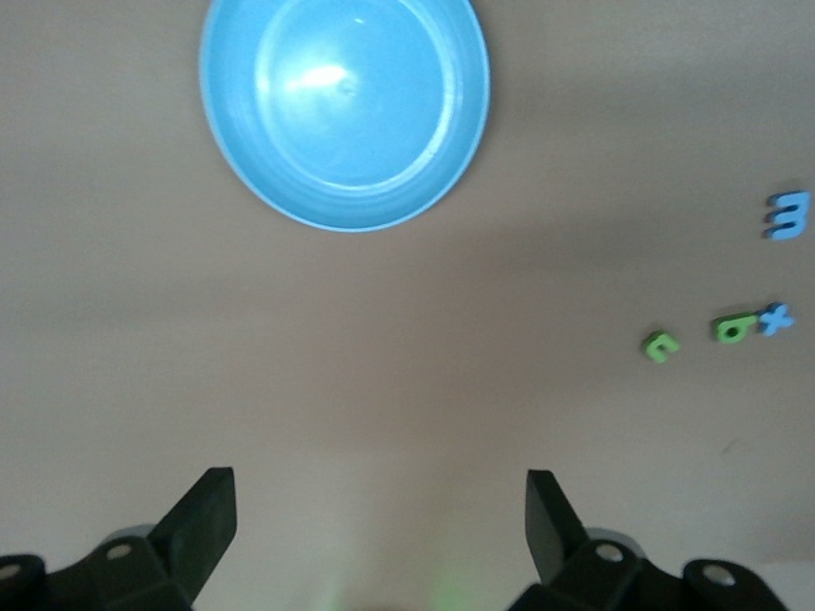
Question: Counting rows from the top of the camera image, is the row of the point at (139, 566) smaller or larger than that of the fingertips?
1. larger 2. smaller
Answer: 1

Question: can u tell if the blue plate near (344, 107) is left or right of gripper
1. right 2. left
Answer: 2

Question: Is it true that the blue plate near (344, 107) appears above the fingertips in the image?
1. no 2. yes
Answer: 2

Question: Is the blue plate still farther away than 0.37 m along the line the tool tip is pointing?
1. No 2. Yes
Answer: 1

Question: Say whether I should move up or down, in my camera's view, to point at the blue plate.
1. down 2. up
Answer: 2

